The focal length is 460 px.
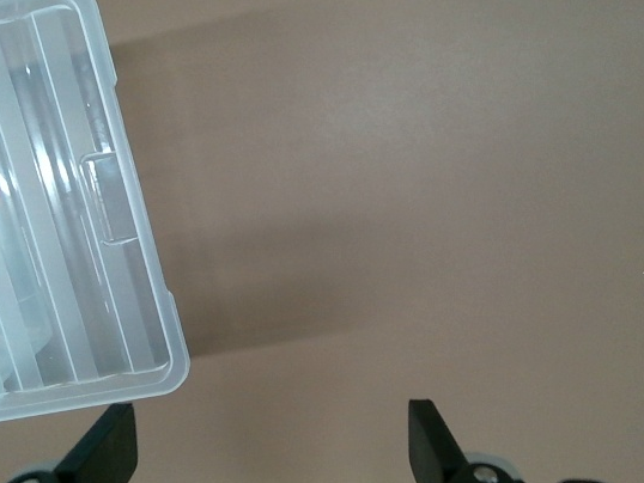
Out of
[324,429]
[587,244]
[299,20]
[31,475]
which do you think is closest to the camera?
[31,475]

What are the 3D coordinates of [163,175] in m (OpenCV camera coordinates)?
(-0.206, -0.086, 0.591)

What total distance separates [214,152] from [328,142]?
14.5cm

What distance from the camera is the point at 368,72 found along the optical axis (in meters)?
0.563

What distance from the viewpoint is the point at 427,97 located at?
0.566 m

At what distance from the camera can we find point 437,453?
0.118 meters

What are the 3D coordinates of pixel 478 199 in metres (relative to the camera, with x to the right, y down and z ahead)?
(0.194, -0.053, 0.585)

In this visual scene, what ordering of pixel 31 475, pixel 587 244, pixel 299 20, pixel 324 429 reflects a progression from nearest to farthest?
pixel 31 475
pixel 299 20
pixel 587 244
pixel 324 429

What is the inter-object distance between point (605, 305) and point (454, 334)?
19.3 cm

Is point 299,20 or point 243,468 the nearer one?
point 299,20

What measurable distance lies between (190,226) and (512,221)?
1.348ft

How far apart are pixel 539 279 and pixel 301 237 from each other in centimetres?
30.9

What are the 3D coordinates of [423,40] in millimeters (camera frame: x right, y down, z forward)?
(120, -241, 555)

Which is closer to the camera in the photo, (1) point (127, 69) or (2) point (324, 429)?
(1) point (127, 69)

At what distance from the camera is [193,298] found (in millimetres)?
617

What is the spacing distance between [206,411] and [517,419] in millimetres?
427

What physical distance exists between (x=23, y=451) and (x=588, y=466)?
80.6 centimetres

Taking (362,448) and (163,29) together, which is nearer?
(163,29)

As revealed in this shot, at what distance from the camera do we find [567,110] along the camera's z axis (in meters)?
0.565

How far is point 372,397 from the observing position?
63.4 cm

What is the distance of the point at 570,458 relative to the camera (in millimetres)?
641

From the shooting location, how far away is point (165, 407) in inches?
25.41

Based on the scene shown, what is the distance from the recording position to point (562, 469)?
2.114 feet
